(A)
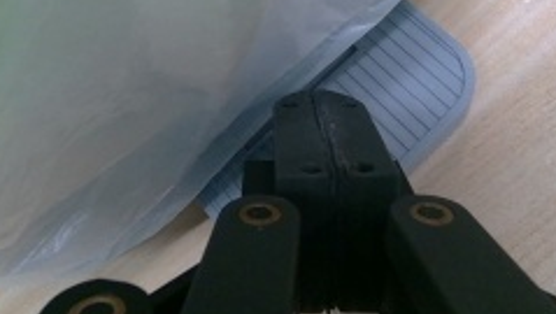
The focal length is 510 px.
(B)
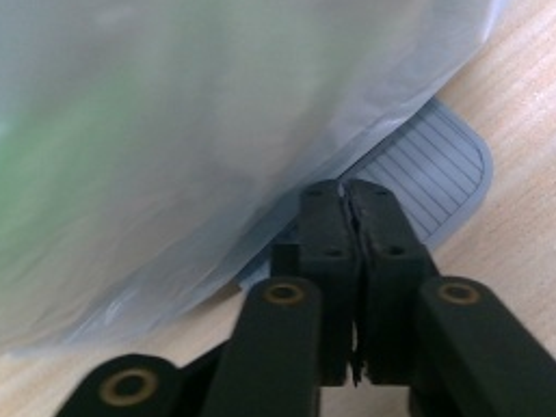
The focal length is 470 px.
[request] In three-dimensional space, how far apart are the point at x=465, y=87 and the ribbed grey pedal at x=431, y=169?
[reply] 3.4 cm.
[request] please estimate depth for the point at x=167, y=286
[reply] 10.5 cm.
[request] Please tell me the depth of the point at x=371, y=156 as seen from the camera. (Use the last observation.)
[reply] 12.2 cm.
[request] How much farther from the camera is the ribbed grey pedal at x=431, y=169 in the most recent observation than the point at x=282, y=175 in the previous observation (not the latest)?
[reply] 4.1 cm.
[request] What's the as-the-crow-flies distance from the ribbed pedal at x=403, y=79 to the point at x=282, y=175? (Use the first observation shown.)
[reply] 5.4 cm.
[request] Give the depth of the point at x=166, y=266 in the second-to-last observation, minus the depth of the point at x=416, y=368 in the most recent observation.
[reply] 6.2 cm.
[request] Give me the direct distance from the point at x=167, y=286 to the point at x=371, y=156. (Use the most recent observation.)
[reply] 6.0 cm.
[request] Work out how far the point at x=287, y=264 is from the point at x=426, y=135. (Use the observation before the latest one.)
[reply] 6.7 cm.
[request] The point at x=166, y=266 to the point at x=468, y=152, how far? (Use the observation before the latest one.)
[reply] 8.1 cm.
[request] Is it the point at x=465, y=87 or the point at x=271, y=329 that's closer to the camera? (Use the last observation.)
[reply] The point at x=271, y=329.
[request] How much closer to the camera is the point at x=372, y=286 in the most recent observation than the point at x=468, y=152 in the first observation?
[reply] 4.3 cm.
